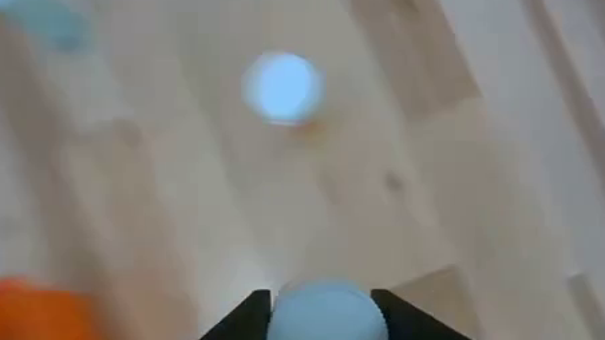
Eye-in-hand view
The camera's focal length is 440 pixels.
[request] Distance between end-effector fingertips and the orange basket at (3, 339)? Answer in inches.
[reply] 6.5in
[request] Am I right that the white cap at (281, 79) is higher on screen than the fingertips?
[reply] yes
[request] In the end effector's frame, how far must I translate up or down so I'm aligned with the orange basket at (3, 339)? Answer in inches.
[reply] 2.2in down
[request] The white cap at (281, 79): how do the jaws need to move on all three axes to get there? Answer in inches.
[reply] 0.5in left, 2.2in up, 3.4in forward
